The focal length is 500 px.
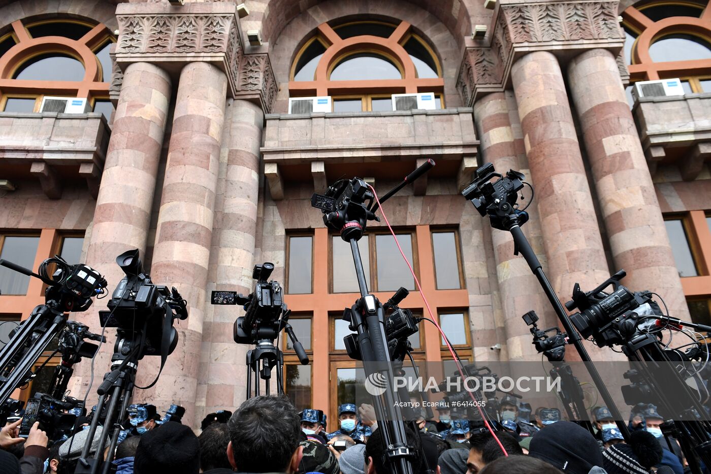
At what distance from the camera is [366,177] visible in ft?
50.4

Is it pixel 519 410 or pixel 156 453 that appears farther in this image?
pixel 519 410

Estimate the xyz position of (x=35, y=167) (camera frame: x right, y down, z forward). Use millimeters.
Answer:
(-9151, -1977, 14438)

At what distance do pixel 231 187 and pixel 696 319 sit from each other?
13.0m

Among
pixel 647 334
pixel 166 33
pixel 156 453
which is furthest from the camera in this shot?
pixel 166 33

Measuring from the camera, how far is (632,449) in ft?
12.6

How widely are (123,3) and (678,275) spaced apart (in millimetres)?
16400

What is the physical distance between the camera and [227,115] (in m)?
14.9

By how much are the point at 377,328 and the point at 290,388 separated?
1048 centimetres

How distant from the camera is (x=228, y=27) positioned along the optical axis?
1423 centimetres

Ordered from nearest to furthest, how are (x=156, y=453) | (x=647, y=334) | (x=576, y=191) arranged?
(x=156, y=453), (x=647, y=334), (x=576, y=191)

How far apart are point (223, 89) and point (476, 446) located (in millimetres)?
12826

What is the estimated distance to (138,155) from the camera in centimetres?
1278

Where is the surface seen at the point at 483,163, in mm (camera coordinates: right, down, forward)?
(3694, -2121, 14531)

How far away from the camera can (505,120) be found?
14641 millimetres

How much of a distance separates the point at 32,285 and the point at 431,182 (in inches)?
478

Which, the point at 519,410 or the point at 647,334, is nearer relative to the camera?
the point at 647,334

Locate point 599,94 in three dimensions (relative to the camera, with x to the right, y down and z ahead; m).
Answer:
(6.42, -3.75, 13.30)

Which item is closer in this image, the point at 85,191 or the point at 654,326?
the point at 654,326

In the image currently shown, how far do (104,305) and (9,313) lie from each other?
5478mm

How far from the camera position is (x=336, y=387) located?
13.5 metres

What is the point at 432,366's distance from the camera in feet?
43.7

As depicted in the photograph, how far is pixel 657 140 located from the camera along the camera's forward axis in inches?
547
